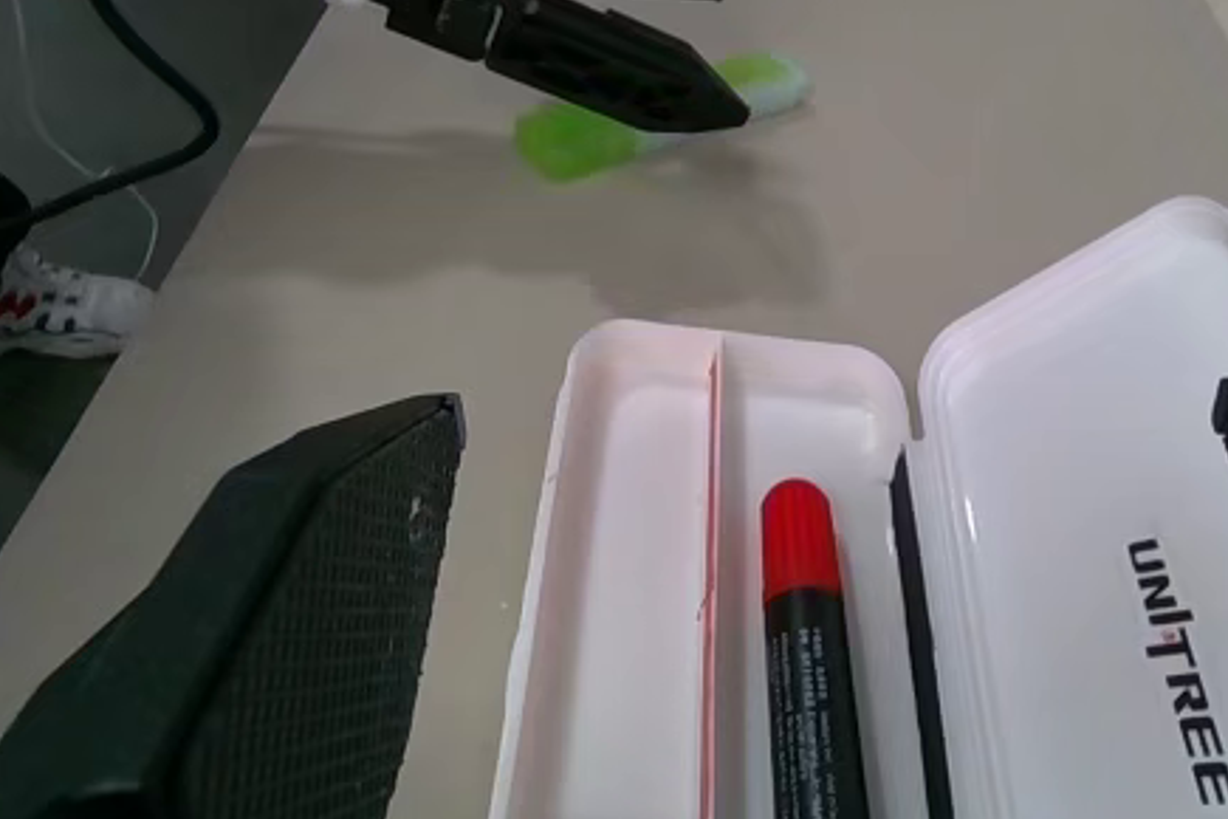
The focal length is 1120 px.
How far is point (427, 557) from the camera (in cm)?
9.1
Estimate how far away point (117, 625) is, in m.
0.06
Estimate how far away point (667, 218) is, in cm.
36.6
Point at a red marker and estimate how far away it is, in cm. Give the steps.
Location: (814, 755)
Opposite edges: (771, 750), (859, 741)
Apparent span = sqrt((859 - 771)**2 + (750 - 741)**2) = 88 px
Real span ~ 1.7 cm
Depth = focal length * real span / apparent span = 1120 * 1.7 / 88 = 21.6 cm
